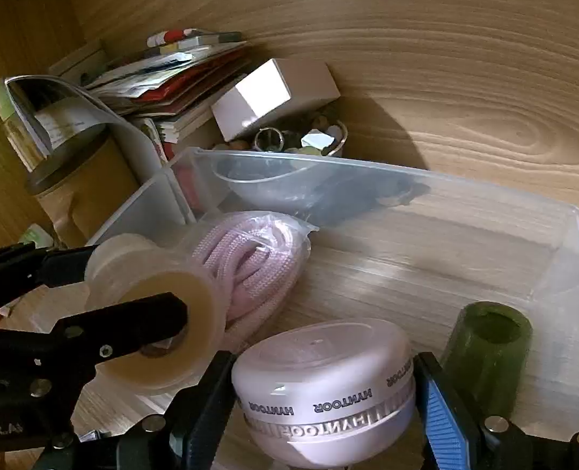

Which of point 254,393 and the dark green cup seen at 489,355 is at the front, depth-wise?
point 254,393
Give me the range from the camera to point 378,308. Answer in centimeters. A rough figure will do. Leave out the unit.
19
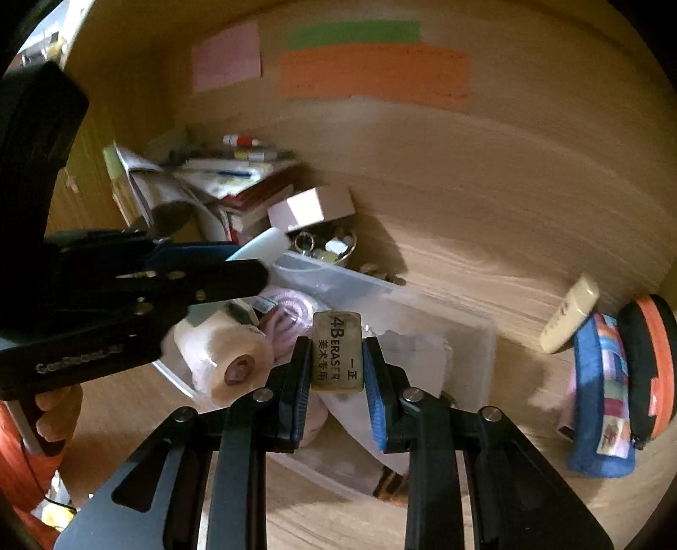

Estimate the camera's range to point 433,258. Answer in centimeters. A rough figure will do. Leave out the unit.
30
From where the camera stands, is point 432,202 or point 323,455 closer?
point 323,455
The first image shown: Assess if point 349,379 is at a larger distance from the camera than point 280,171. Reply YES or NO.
NO.
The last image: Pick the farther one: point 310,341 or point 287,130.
point 287,130
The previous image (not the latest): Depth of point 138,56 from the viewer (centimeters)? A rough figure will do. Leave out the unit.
26
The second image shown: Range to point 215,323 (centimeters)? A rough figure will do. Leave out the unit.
17
